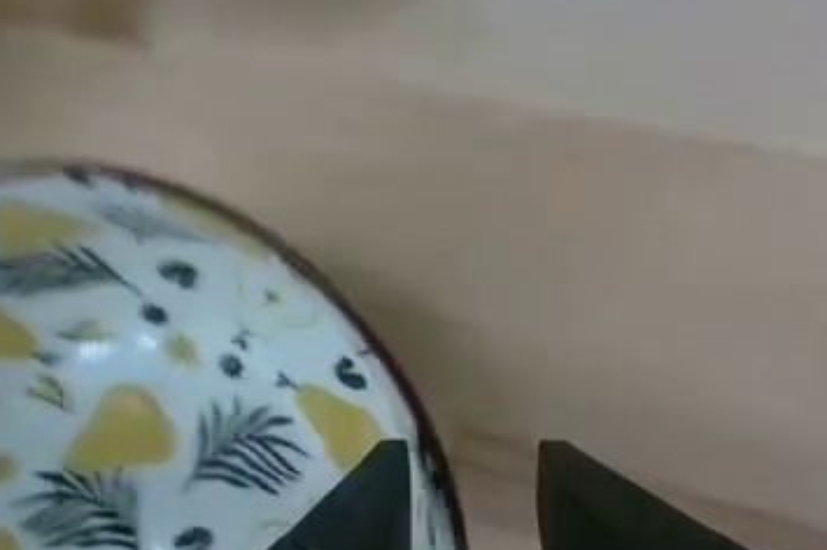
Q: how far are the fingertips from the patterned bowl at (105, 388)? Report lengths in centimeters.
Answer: 9.7
